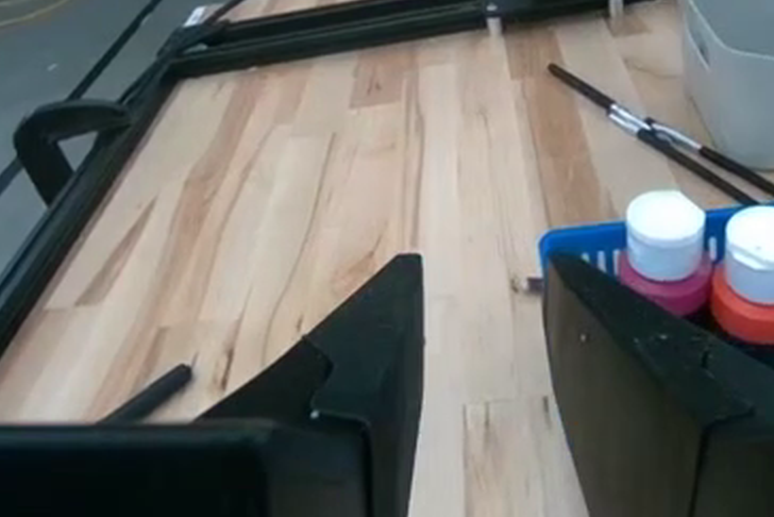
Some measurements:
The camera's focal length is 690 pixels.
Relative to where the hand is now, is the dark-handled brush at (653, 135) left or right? right
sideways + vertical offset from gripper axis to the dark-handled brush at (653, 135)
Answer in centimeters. 13.4cm to the right, 7.9cm down
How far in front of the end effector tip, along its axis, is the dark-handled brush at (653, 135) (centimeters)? around 32.8cm
